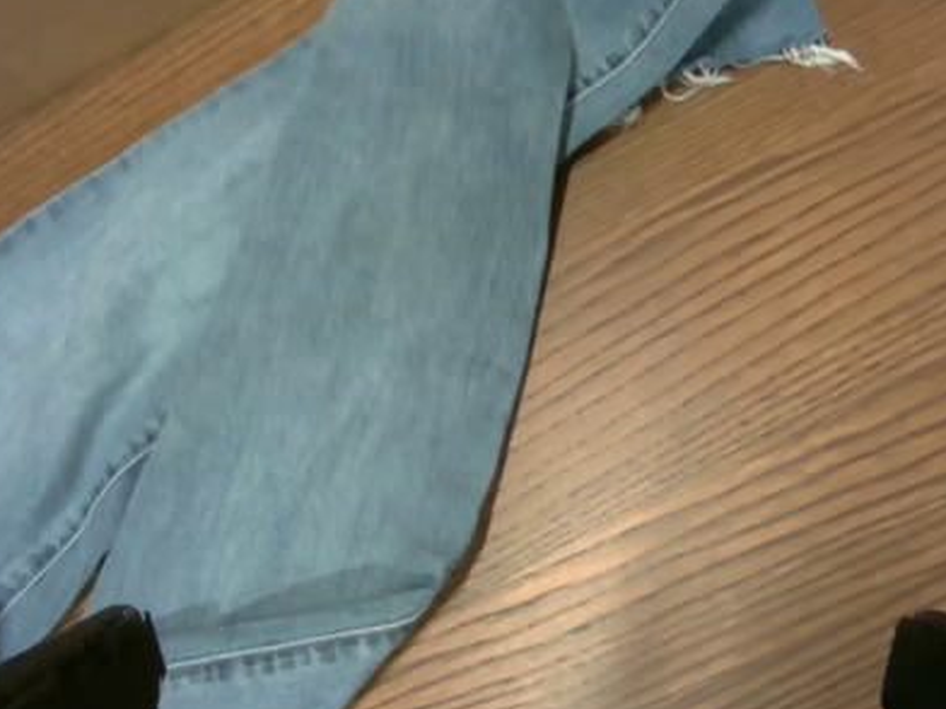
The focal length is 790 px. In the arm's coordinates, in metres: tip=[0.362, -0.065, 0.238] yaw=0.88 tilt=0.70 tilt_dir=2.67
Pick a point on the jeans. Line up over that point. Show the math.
Jeans: at (182, 401)
Where the gripper would land: (630, 592)
Gap right in the picture ≈ -0.226 m
Gap up in the picture ≈ 0.091 m
Picture right, in the arm's axes = (cos(yaw), sin(yaw)) = (cos(0.88), sin(0.88)) = (0.637, 0.771)
Picture up, in the arm's axes = (-sin(yaw), cos(yaw)) = (-0.771, 0.637)
Move = gap right · picture right + gap up · picture up = -0.226 · (0.637, 0.771) + 0.091 · (-0.771, 0.637) = (-0.214, -0.116) m
New position = tip + move = (0.362, -0.065) + (-0.214, -0.116) = (0.148, -0.181) m
Length of the move = √((-0.214)² + (-0.116)²) = 0.243 m
Lined up already (within 0.02 m)? 0.243 ≥ 0.02, so no
